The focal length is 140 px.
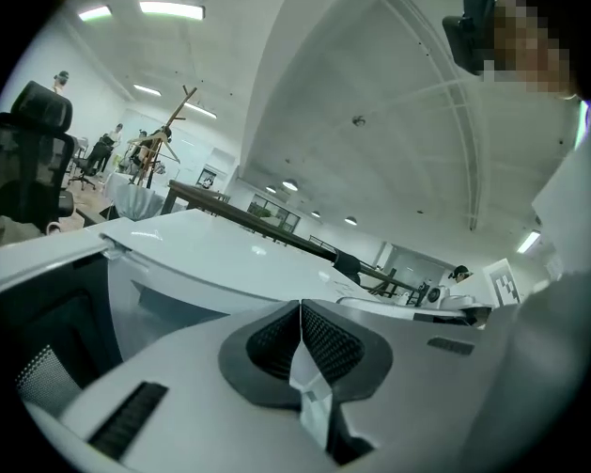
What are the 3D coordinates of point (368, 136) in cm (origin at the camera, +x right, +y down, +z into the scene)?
(128.0, -174.2, 200.6)

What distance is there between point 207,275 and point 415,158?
10.424 ft

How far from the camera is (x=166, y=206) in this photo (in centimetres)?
63.2

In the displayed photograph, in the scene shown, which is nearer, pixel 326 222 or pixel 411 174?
pixel 411 174

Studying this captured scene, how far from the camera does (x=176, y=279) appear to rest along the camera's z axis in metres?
0.09

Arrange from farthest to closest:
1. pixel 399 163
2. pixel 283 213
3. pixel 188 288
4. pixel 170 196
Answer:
pixel 283 213 → pixel 399 163 → pixel 170 196 → pixel 188 288

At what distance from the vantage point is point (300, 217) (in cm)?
557.7

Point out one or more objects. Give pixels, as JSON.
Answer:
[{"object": "coat stand", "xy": [163, 136]}]

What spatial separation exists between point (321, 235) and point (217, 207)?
5201 mm

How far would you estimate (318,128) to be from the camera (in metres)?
2.31

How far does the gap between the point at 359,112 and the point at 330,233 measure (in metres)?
4.53

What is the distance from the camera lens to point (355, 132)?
2042 millimetres

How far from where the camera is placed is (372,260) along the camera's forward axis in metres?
5.51

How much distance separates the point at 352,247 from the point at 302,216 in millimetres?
2485

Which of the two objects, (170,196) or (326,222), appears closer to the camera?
(170,196)

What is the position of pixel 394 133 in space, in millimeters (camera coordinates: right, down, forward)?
(1560, -1634, 1664)

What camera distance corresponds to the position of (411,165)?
2.08m

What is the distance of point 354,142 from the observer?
229.5cm
